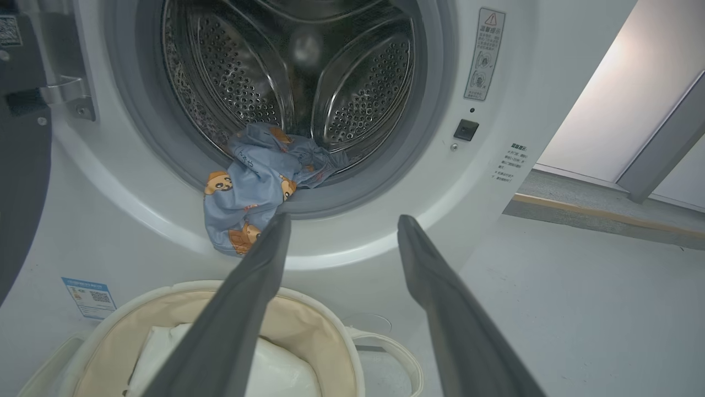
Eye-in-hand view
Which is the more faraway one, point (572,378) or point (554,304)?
point (554,304)

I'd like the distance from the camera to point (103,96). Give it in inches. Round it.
Roughly 10 inches.

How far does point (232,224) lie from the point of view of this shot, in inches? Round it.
About 13 inches from the camera.

